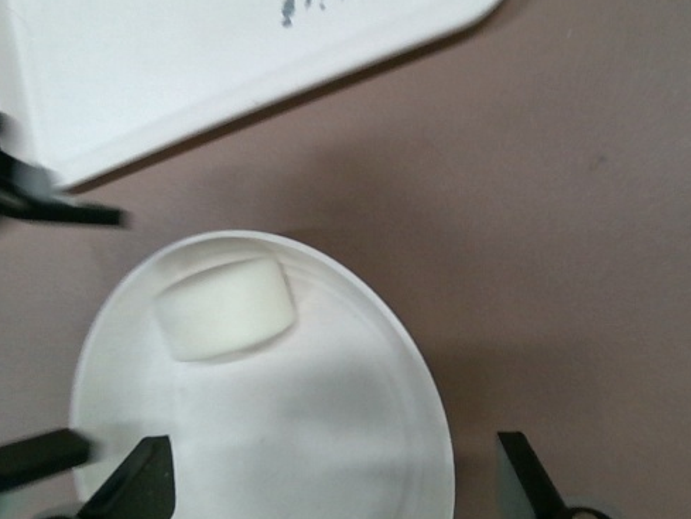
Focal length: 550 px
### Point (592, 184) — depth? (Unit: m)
I'd say 0.197 m.

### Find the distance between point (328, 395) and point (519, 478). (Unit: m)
roughly 0.125 m

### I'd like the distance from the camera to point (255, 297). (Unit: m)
Estimated at 0.226 m.

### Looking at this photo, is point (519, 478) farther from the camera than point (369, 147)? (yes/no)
No.

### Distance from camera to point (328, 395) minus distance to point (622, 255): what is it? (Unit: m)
It's 0.046 m farther away.

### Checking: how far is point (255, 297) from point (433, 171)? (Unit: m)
Just about 0.089 m.

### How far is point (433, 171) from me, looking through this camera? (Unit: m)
It's about 0.223 m away.

